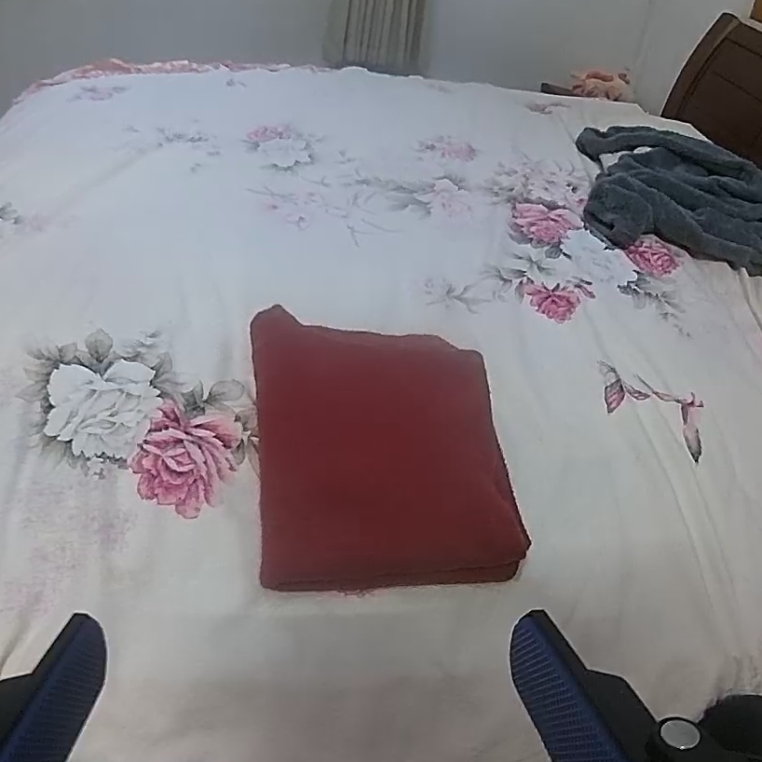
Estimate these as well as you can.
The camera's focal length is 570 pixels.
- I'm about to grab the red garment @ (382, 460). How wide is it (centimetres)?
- around 23.1 centimetres
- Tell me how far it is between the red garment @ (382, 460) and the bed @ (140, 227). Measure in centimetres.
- around 57.7 centimetres
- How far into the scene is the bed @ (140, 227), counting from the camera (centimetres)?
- around 81.8 centimetres
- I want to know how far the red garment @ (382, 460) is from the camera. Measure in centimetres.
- around 51.3 centimetres
